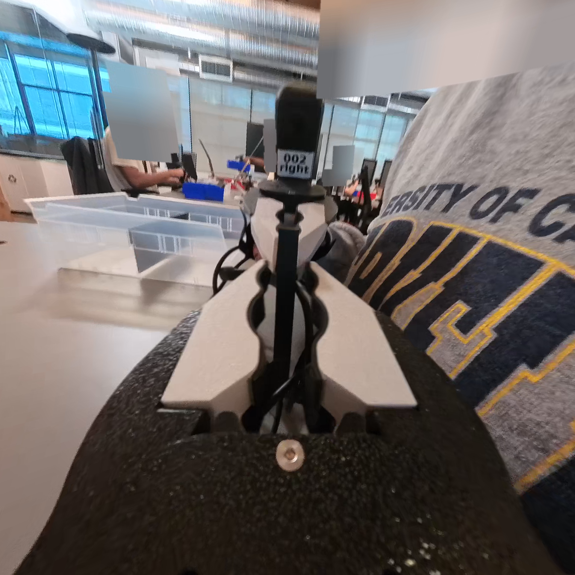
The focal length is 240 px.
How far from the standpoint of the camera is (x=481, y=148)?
6.34 inches

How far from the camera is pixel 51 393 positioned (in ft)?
0.611

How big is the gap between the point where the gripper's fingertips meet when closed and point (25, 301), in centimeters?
35.0

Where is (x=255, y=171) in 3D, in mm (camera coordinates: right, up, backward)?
(-428, 1574, -3271)

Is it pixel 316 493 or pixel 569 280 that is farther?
pixel 569 280

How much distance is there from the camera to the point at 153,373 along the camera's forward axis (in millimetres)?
70

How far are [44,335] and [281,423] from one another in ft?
0.833

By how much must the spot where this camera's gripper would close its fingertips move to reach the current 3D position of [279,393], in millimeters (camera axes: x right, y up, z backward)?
(-4, -73, 21)

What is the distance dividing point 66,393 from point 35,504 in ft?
0.262

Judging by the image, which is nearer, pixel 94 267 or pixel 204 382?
pixel 204 382

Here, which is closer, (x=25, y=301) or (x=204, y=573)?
(x=204, y=573)

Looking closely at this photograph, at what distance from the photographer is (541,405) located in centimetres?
9.0

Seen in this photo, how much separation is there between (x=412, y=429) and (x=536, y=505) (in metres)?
0.080

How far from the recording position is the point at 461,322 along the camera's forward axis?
125 millimetres

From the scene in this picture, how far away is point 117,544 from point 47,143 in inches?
234.26

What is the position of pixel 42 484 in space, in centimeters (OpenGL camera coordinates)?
(-13.7, -11.0, -13.5)

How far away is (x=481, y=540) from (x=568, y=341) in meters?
0.090

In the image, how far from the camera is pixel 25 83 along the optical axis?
377.4cm

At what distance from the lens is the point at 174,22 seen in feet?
12.339

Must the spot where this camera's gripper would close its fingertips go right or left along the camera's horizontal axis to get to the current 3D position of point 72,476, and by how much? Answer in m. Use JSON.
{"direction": "left", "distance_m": 0.044}

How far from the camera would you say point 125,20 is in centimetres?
371.2

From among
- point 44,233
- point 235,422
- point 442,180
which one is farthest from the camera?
point 44,233

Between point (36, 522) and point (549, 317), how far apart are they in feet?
0.838

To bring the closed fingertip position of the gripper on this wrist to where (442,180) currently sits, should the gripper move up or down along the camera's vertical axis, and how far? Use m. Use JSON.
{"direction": "up", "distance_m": 0.063}

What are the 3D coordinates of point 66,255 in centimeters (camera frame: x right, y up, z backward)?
(-34.3, 5.0, -37.4)

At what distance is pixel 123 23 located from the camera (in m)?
3.741

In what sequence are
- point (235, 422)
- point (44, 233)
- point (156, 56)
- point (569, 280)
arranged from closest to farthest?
point (235, 422) → point (569, 280) → point (44, 233) → point (156, 56)
